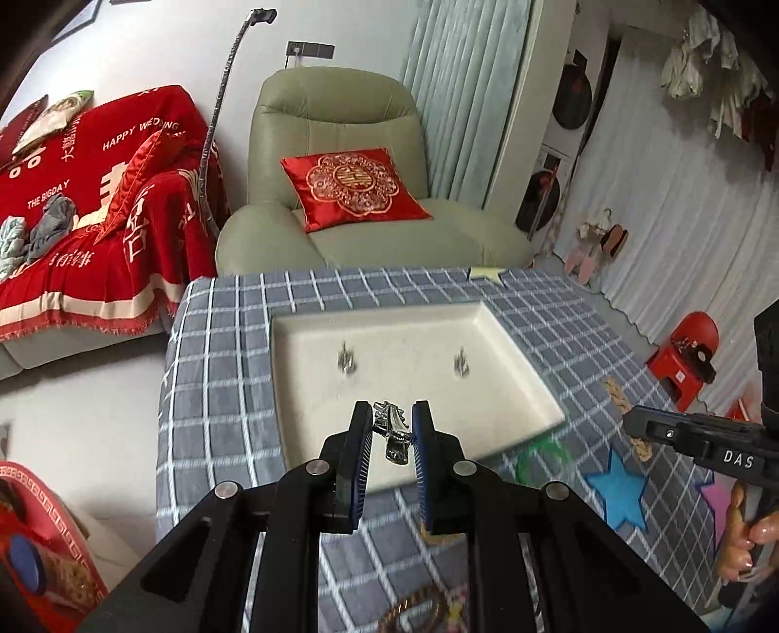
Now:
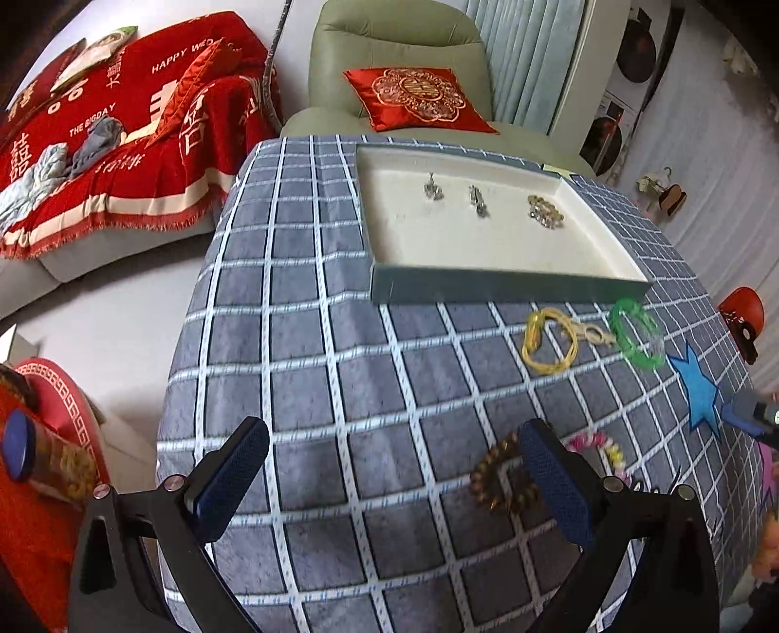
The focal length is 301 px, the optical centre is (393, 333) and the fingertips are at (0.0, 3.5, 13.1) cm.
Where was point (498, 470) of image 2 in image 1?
[400, 619]
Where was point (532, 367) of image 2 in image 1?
[430, 539]
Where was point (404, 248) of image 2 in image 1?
[318, 444]
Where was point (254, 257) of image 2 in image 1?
[197, 456]
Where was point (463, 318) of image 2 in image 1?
[369, 507]
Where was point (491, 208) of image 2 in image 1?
[405, 368]
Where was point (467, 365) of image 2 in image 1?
[373, 547]
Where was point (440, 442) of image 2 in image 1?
[355, 604]
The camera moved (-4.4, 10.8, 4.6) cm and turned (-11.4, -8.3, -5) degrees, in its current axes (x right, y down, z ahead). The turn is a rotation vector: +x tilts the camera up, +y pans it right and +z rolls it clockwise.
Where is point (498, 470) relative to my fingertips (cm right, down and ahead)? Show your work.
Same point in image 1: (400, 619)
Lens distortion: too large to triangulate
Depth by eye ~ 14.1 cm
Right of the camera ~ 5.6 cm
Down from the camera ~ 7.3 cm
Offset = (right, down, depth) - fingertips = (5.6, 7.3, 14.1) - (0.0, 3.5, 13.1) = (5.6, 3.8, 1.0) cm
Would closing now pinch that exact spot? no
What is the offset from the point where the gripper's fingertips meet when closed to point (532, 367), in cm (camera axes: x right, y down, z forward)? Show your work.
Same point in image 1: (430, 539)
Lens distortion: too large to triangulate
Depth by eye ~ 18.3 cm
Right of the camera ~ 9.2 cm
Down from the camera ~ 2.3 cm
Offset = (right, down, depth) - fingertips = (9.2, 2.3, 18.3) - (0.0, 3.5, 13.1) = (9.2, -1.2, 5.2) cm
Would closing now pinch that exact spot? no
